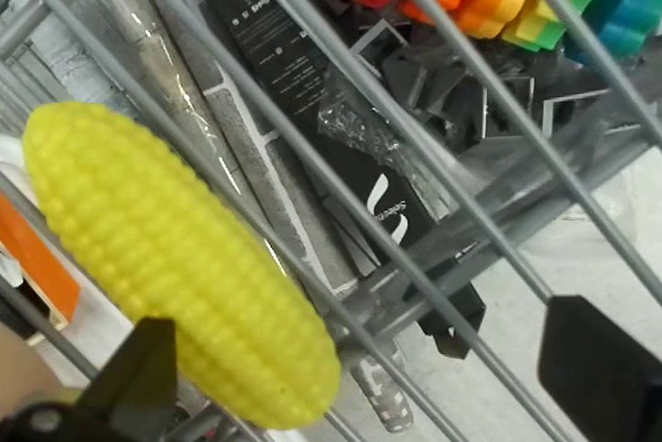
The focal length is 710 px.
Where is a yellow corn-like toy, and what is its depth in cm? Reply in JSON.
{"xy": [181, 265], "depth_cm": 14.7}
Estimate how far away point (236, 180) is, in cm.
72.8
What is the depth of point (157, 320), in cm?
13.9
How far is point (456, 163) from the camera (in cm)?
59.9
